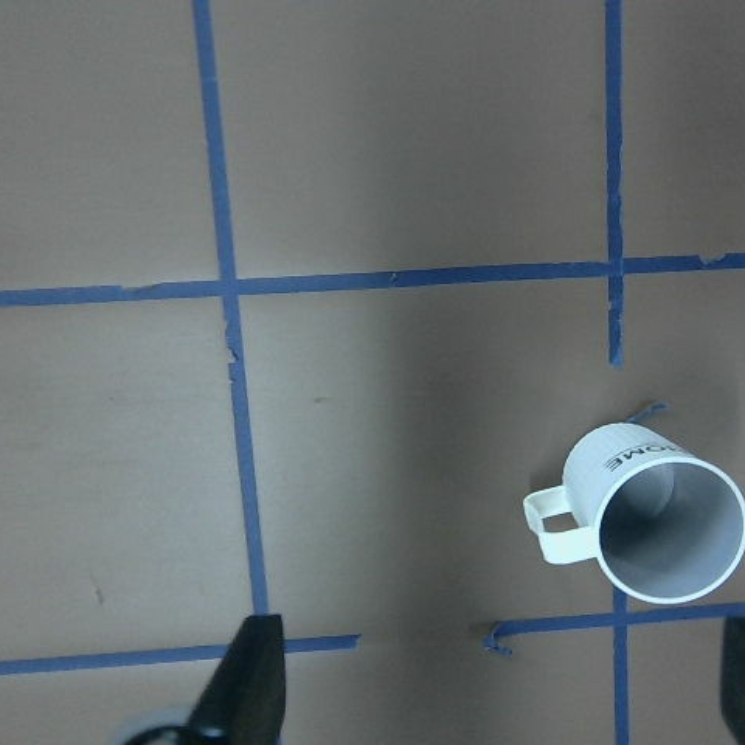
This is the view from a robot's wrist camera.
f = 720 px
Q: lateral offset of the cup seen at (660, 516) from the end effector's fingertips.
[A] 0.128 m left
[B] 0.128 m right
[B]
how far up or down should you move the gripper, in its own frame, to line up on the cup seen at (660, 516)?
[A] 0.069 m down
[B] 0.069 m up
[A]
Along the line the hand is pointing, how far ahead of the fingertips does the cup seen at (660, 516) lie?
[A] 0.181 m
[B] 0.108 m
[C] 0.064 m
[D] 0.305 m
[D]
